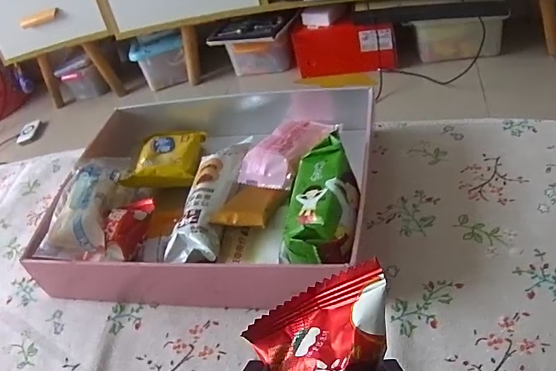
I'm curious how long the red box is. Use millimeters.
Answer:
about 220 mm
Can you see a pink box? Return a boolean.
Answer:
true
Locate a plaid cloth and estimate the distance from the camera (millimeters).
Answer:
There isn't a plaid cloth in this view.
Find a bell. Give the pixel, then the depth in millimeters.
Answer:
I'd need a view that shows the bell, and this one doesn't.
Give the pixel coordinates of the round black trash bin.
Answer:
I don't see a round black trash bin.
